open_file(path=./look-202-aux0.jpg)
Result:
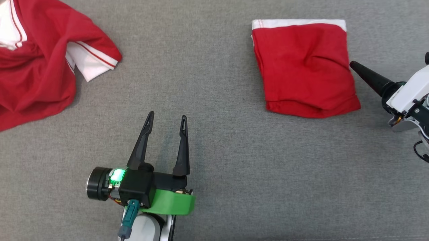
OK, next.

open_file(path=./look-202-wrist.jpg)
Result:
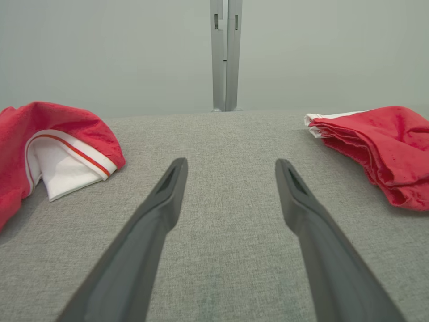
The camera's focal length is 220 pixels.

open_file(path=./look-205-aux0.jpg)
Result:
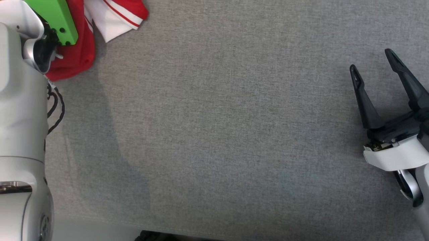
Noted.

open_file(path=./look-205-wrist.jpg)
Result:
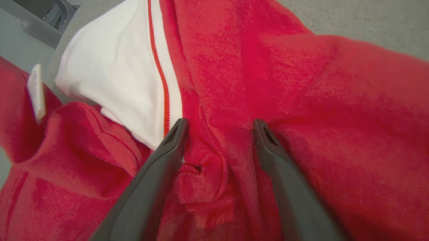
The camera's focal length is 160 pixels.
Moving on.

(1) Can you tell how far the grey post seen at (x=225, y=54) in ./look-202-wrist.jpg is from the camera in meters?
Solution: Around 0.615 metres
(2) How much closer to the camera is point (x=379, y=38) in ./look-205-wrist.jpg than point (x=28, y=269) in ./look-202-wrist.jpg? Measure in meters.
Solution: 0.050 metres
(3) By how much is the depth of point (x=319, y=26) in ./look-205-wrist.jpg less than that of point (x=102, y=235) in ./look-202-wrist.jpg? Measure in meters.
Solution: 0.060 metres
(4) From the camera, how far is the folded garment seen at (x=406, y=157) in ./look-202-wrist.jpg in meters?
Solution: Around 0.188 metres
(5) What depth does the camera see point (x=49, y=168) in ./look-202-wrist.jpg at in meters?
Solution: Around 0.222 metres
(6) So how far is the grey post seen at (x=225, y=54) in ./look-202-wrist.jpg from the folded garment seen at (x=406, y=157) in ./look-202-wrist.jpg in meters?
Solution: Around 0.545 metres
